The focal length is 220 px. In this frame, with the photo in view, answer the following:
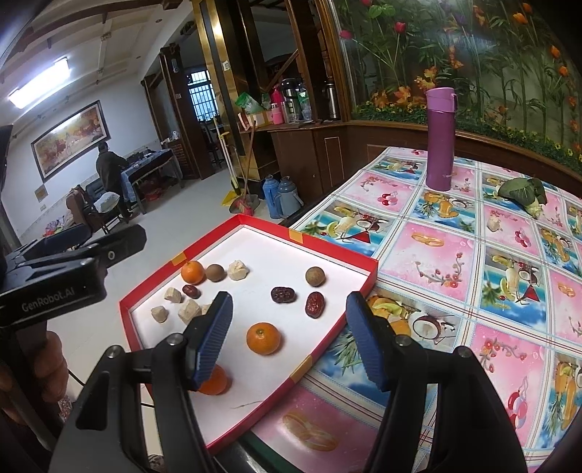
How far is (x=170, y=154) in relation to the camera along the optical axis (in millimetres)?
3067

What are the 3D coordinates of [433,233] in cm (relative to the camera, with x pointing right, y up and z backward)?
(22.2, 0.5, -30.1)

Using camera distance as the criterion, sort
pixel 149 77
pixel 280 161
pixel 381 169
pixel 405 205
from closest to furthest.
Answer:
pixel 405 205 → pixel 381 169 → pixel 280 161 → pixel 149 77

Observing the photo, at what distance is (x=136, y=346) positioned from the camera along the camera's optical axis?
0.198 meters

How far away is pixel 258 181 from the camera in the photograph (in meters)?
2.173

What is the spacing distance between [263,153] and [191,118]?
193.7cm

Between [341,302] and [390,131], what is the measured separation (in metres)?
1.285

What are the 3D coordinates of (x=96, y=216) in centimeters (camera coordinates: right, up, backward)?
(-299.3, 31.9, -247.0)

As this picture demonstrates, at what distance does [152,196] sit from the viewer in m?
3.271

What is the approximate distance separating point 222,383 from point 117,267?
2452 mm

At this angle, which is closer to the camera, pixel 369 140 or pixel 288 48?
pixel 369 140

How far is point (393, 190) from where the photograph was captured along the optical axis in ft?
1.408

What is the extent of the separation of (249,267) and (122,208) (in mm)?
3469

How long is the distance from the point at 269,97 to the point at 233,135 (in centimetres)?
52.7

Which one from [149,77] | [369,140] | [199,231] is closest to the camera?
[369,140]

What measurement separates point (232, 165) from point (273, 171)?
464mm

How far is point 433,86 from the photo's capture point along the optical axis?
0.836 m

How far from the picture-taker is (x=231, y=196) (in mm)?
2405

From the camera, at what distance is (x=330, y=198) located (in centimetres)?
42.3

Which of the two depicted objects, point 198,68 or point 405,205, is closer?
point 405,205

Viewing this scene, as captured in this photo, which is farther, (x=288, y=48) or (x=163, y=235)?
(x=288, y=48)

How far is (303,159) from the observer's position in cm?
156.8

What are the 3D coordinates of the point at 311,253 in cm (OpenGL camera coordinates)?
(2.7, -2.3, -30.0)
